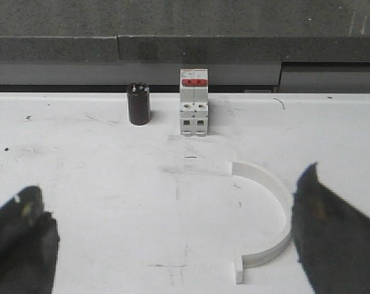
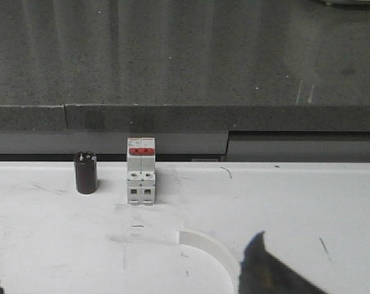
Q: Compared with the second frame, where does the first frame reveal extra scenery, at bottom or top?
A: bottom
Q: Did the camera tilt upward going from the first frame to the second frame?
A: yes
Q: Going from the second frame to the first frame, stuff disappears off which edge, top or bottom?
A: top
